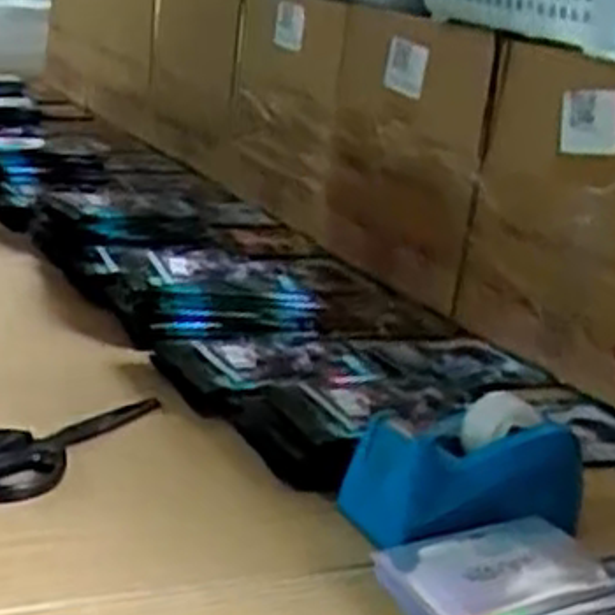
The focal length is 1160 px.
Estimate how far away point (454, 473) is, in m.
0.53
